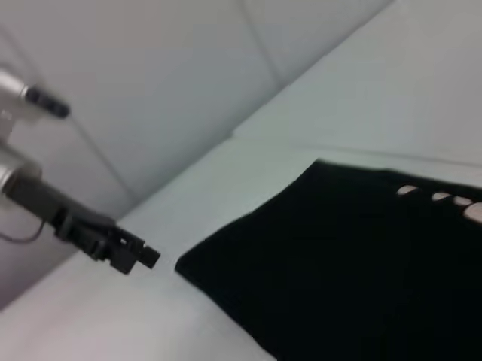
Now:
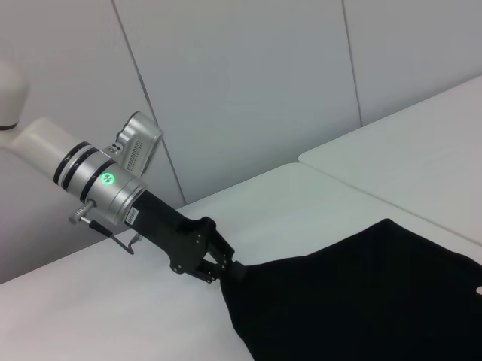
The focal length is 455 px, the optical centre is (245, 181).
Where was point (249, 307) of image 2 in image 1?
[211, 271]
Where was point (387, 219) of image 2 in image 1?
[318, 159]
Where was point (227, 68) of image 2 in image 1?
[138, 66]
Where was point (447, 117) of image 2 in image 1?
[353, 58]
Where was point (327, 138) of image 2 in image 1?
[254, 108]
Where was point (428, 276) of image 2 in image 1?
[356, 194]
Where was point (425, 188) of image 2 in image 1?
[343, 123]
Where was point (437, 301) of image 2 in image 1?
[367, 211]
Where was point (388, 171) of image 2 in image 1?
[311, 119]
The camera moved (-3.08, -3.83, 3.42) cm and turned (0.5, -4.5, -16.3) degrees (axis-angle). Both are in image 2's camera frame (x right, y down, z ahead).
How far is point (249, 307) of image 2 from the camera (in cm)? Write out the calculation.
Same point in image 1: (211, 271)
Lens distortion: small
Without the rotation = (211, 271) rotated by (-0.5, 4.5, 16.3) degrees = (222, 267)
Shift in y = 267 - 307 = -40 px
Pixels from centre = 267 - 181 = 86 px
Depth = (focal length · move down - pixels from centre · move ahead) / shift = (455 · (-3.83) - 86 · 3.42) / (-40) = (-1742.65 - 294.12) / (-40) = -2036.77 / (-40) = 50.9 cm
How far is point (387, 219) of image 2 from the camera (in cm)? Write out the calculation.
Same point in image 1: (318, 159)
Lens distortion: small
Without the rotation = (318, 159) rotated by (-0.5, 4.5, 16.3) degrees = (357, 189)
Shift in x = 357 - 387 = -30 px
Pixels from centre = 357 - 245 = 112 px
Depth = (focal length · move right - pixels from centre · move ahead) / shift = (455 · (-3.08) - 112 · 3.42) / (-30) = (-1401.4 - 383.04) / (-30) = -1784.44 / (-30) = 59.5 cm
